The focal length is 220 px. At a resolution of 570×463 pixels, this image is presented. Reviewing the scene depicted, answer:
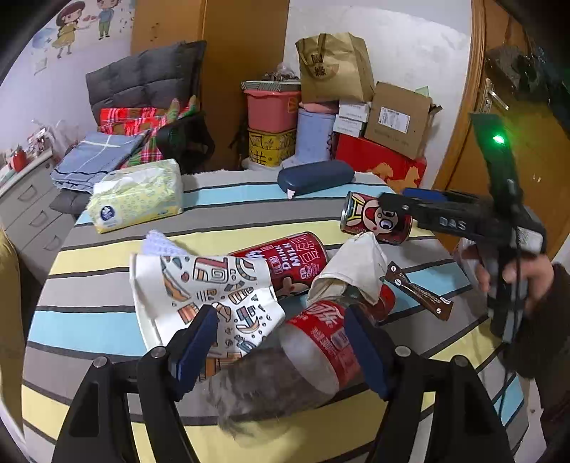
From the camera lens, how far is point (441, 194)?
192 mm

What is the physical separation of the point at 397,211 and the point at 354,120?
747 mm

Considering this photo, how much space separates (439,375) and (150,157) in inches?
24.75

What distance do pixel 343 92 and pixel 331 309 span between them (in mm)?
848

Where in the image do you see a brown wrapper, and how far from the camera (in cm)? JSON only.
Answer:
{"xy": [420, 292], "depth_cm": 19.9}

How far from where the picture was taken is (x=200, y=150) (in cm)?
74.9

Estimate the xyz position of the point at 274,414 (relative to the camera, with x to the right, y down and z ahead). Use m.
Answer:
(-0.005, 0.115, 0.121)

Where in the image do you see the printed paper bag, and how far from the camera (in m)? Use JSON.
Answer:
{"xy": [200, 292], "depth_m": 0.114}

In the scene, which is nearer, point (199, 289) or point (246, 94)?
point (199, 289)

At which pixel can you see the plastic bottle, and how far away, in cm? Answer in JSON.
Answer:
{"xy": [321, 349], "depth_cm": 10.6}

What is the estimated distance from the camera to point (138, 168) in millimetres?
241

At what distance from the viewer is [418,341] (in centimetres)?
16.6

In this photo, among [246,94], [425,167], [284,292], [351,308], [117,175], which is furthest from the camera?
[246,94]

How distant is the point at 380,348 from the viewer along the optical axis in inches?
2.97

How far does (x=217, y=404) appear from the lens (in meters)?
0.121

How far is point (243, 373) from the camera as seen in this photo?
13.9 cm

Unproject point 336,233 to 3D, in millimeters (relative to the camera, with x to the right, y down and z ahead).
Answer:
(67, -20, 266)

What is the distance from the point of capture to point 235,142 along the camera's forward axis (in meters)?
0.961

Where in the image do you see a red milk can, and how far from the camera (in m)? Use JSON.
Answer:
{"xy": [296, 260], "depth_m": 0.168}

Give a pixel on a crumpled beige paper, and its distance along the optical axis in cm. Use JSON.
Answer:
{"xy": [356, 267], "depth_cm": 15.3}

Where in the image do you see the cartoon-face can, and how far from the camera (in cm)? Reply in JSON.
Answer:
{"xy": [378, 217], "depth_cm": 23.3}

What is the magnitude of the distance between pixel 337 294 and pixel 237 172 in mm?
279

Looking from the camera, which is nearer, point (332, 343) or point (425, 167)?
point (332, 343)
